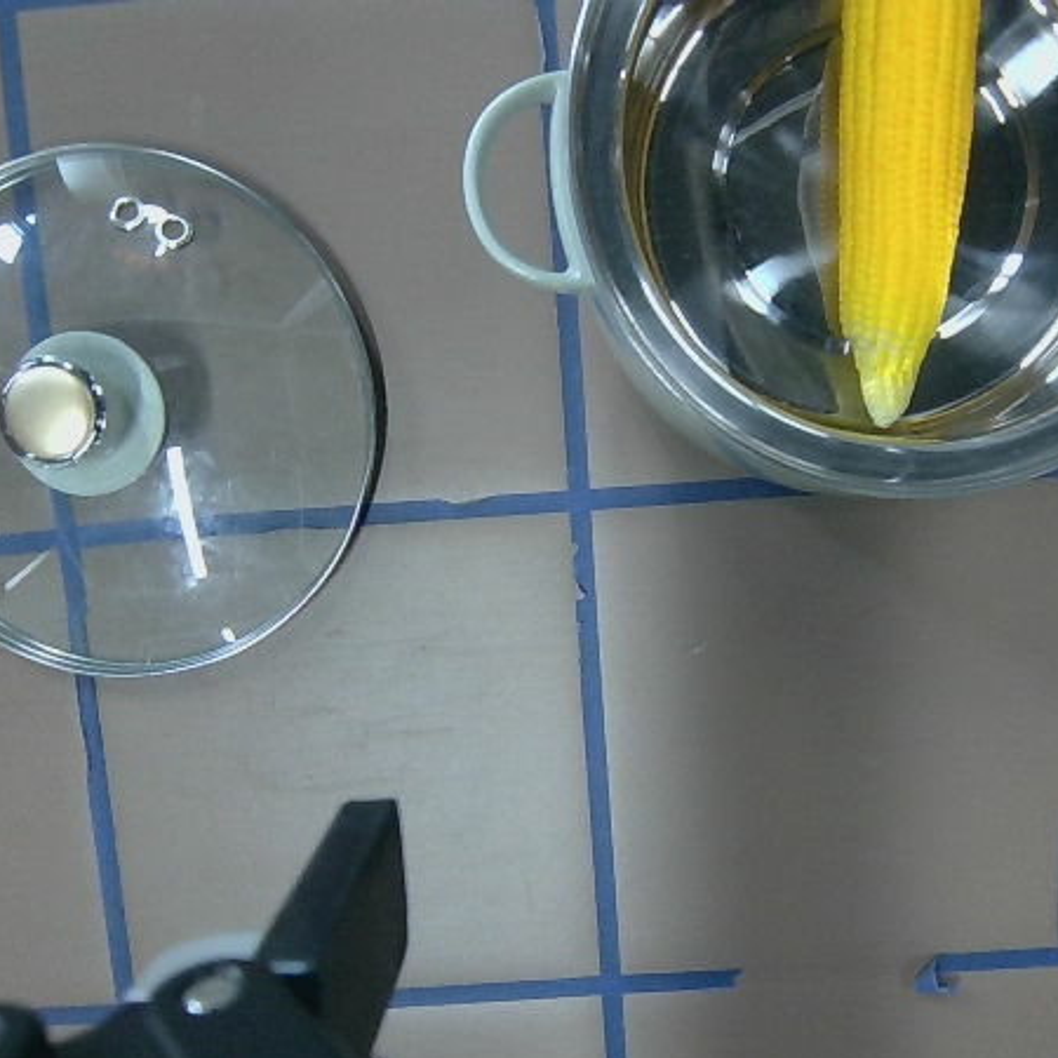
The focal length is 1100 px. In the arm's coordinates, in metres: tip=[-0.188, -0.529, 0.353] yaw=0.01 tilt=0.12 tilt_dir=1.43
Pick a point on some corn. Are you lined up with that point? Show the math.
Corn: pixel (906, 48)
Going straight down, the gripper lands at: (682, 575)
Gap right in the image ~ 0.077 m
Gap up in the image ~ 0.191 m
Image right, in the arm's axes = (cos(yaw), sin(yaw)) = (cos(0.01), sin(0.01)) = (1.000, 0.010)
Image up, in the arm's axes = (-sin(yaw), cos(yaw)) = (-0.010, 1.000)
Move = gap right * image right + gap up * image up = 0.077 * (1.000, 0.010) + 0.191 * (-0.010, 1.000) = (0.075, 0.192) m
Target = tip + move = (-0.188, -0.529) + (0.075, 0.192) = (-0.113, -0.337) m
Length of the move = sqrt(0.075**2 + 0.192**2) = 0.206 m
Lined up (within 0.02 m)? 0.206 >= 0.02, so no
